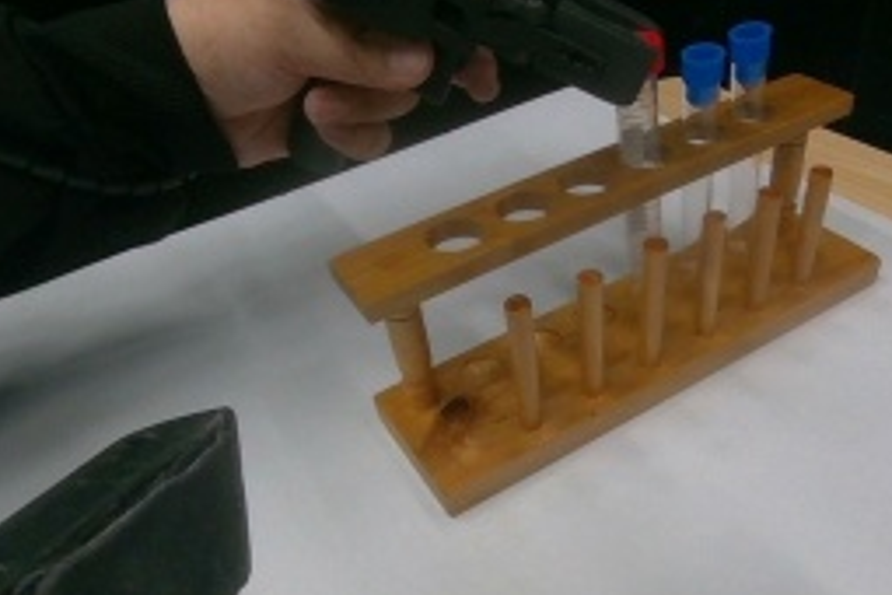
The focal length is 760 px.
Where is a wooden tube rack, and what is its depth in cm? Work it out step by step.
Location: (491, 411)
Edge pixels: (574, 160), (672, 392)
Size in pixels = √((672 − 574)² + (392 − 160)²) = 252 px
True size ≈ 10.4 cm
Distance = focal length × true size / size in pixels = 760 × 10.4 / 252 = 31.4 cm
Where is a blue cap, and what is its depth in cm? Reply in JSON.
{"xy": [704, 54], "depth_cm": 29.6}
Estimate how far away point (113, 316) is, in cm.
41.2
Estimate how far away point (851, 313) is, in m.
0.359
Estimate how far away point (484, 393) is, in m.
0.319
